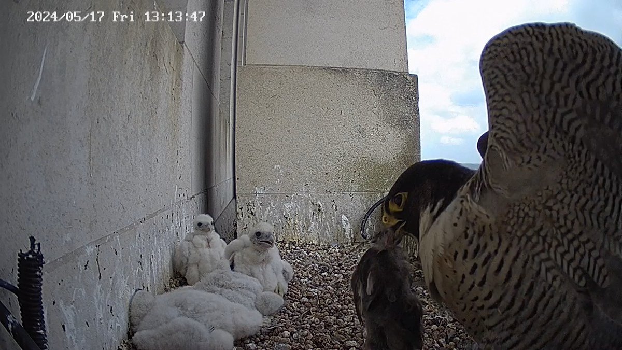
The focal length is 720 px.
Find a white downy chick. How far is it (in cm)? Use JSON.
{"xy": [240, 290], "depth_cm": 157.1}
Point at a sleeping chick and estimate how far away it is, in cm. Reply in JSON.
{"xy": [199, 251], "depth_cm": 173.7}
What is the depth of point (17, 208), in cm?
88.9
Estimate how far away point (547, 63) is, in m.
0.994
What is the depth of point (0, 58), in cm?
86.2
